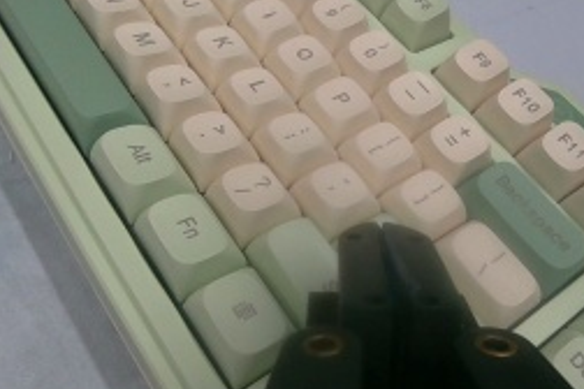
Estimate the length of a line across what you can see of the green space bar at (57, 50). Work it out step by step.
Real size ≈ 1.7 cm
Endpoints: (31, 67), (86, 33)
Size in pixels = √((86 − 31)² + (67 − 33)²) = 65 px
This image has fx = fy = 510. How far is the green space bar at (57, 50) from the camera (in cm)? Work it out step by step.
Depth = focal length × real size / size in pixels = 510 × 1.7 / 65 = 13.3 cm
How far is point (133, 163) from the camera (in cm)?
11.7
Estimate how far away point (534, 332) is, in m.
0.122
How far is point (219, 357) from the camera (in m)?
0.105
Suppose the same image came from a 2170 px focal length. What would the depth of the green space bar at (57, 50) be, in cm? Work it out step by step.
Depth = focal length × real size / size in pixels = 2170 × 1.7 / 65 = 56.8 cm
